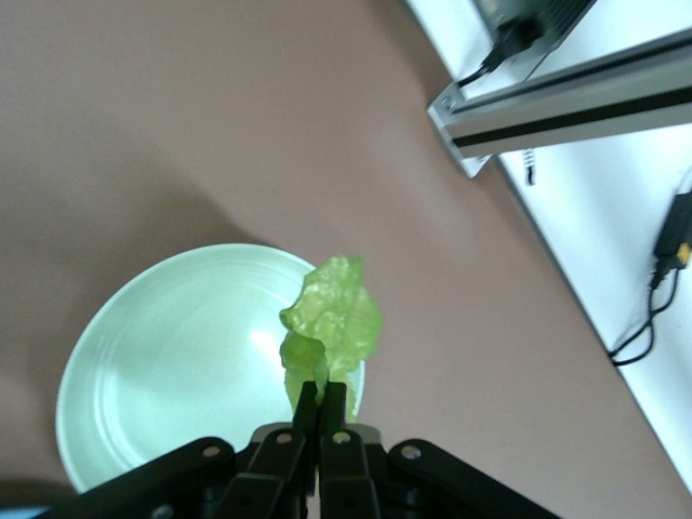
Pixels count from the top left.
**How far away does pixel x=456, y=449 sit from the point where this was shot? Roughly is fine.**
Roughly 419 mm.

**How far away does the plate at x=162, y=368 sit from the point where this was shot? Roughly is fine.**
Roughly 265 mm.

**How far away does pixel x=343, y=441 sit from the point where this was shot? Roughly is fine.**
Roughly 116 mm.

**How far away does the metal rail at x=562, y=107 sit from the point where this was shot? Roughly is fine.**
Roughly 264 mm.

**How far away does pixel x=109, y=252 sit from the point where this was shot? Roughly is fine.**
Roughly 254 mm.

